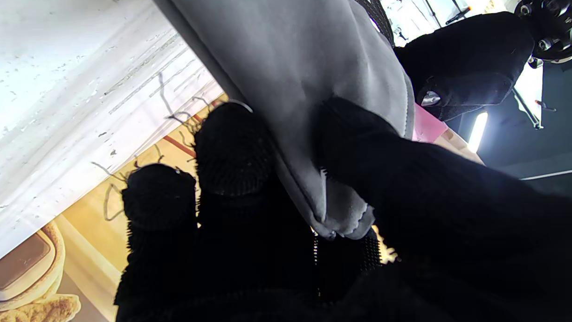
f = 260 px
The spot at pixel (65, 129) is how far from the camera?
247 mm.

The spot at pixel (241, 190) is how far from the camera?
76 mm.

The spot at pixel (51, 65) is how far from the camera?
174 mm.

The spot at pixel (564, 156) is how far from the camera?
2852 mm.

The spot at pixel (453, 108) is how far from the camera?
254 mm.

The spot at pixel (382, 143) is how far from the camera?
74 mm.

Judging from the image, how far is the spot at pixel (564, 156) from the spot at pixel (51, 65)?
4228 mm.

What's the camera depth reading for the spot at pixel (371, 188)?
72 mm.

